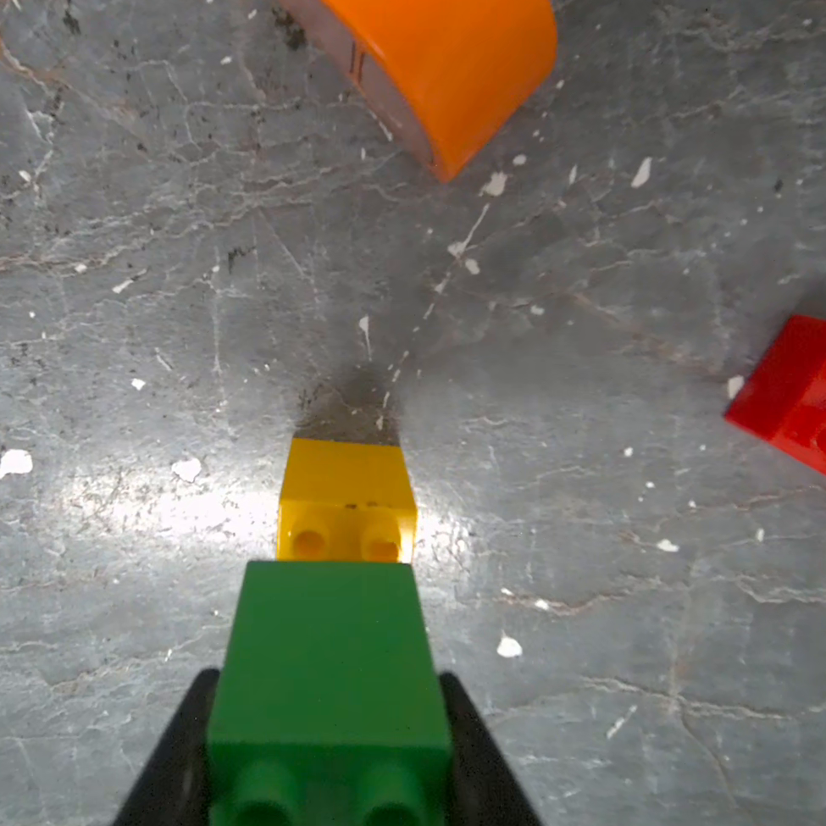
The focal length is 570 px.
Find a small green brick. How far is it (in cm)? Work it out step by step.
Pixel: (330, 741)
Opposite edges: (209, 721), (446, 721)
Size in the image = 446 - 209 = 237 px
Actual size ~ 3.2 cm
Depth = focal length * actual size / size in the image = 570 * 3.2 / 237 = 7.7 cm
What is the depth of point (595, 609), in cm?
17.6
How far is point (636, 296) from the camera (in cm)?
15.4
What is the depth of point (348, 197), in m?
0.150
